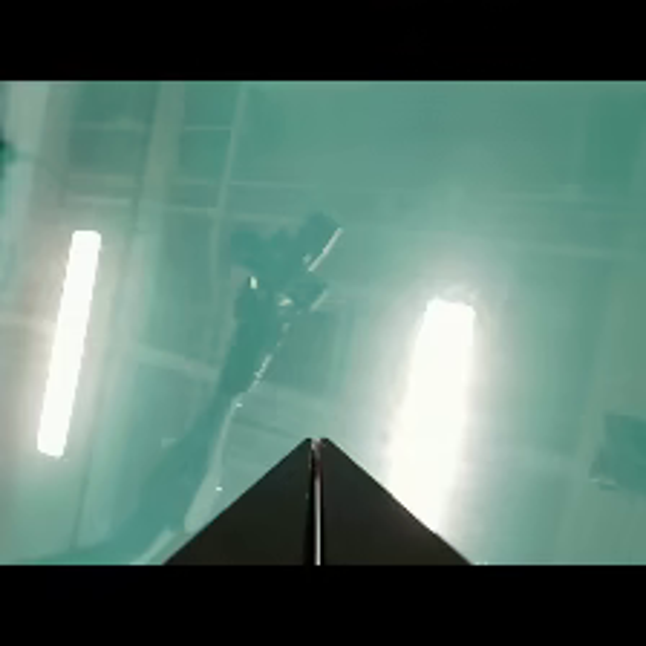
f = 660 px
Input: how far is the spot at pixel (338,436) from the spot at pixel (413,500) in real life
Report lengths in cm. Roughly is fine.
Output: Estimated: 6 centimetres.
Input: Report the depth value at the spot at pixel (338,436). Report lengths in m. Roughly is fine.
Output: It's about 0.43 metres away.
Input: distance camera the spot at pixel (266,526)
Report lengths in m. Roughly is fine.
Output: Maybe 0.12 metres.
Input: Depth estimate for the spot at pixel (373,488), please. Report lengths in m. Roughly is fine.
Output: Approximately 0.14 metres.
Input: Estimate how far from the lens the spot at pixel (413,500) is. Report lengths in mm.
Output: The spot at pixel (413,500) sits about 409 millimetres away.
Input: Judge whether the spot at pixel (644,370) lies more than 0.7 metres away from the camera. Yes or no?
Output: no
